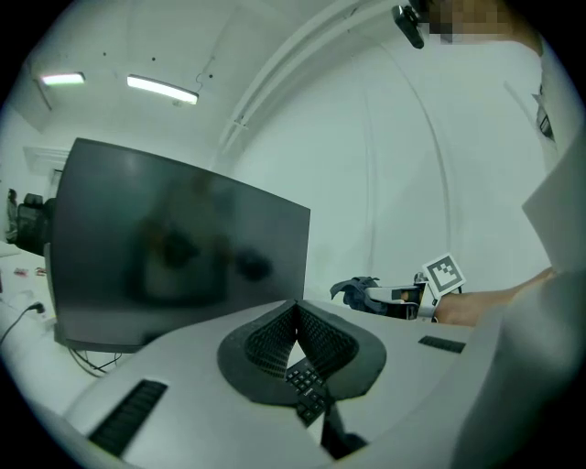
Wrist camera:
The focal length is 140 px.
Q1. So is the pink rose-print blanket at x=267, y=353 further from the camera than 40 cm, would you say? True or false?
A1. I can't see the pink rose-print blanket here.

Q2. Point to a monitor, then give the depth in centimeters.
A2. x=175, y=257, 20 cm

